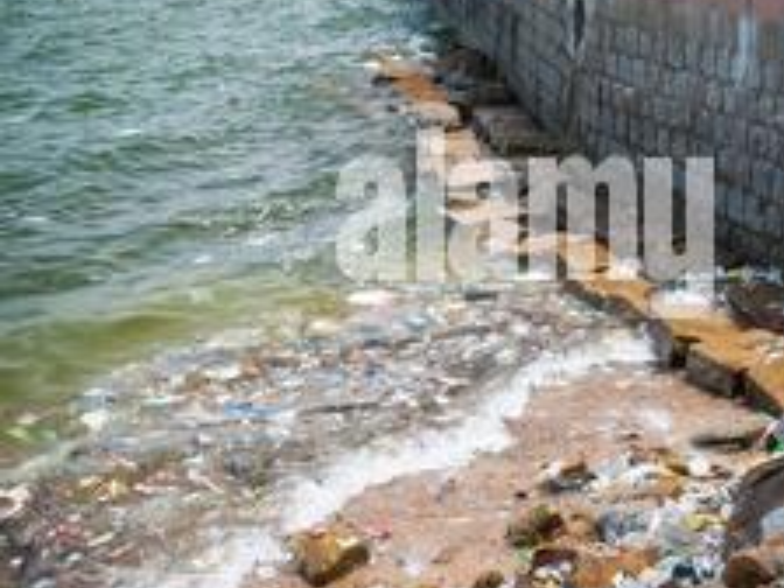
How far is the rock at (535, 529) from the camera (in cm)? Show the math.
Edge pixels: (508, 541), (561, 514)
Physical size ≈ 33.1 cm
Size in the image = √((561 - 508)² + (541 - 514)²) = 59 px
Focal length ≈ 1680 px
Depth = focal length × physical size / size in the image = 1680 × 33.1 / 59 = 942.5 cm
